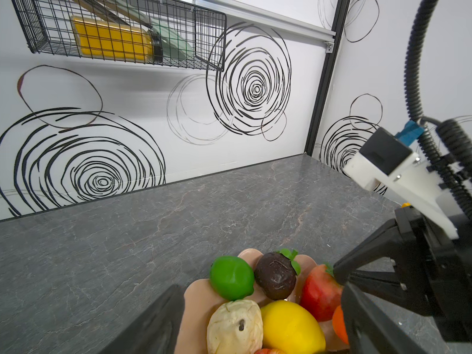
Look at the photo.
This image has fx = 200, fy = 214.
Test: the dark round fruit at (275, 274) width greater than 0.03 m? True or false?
True.

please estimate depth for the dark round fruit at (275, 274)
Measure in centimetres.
26 cm.

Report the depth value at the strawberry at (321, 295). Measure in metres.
0.26 m.

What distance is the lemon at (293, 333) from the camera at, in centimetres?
23 cm.

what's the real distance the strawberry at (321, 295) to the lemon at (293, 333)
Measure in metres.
0.05 m.

